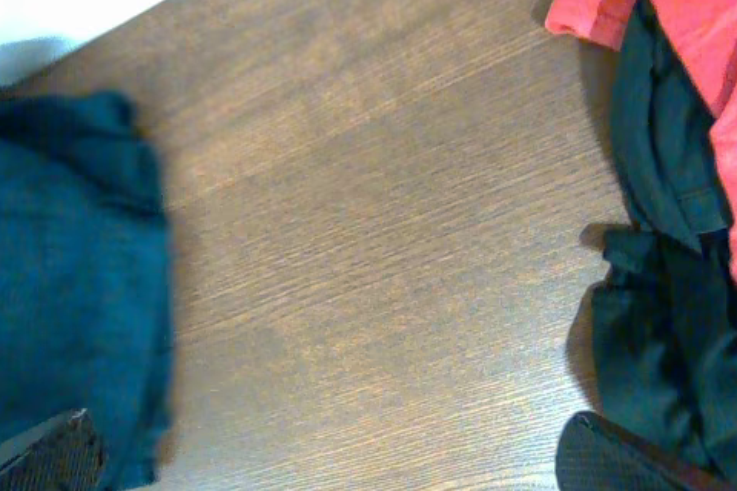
the navy garment seen at (6, 329) depth along approach from the gripper tips: 251 millimetres
left or right from the fingertips to the navy garment seen at (6, 329): Left
